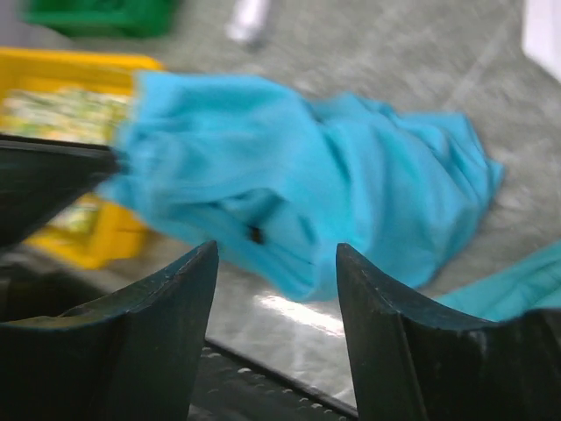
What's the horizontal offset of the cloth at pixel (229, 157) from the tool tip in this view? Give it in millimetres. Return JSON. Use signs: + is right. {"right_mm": -52}
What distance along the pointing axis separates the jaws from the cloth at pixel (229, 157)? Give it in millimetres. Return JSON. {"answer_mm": 170}
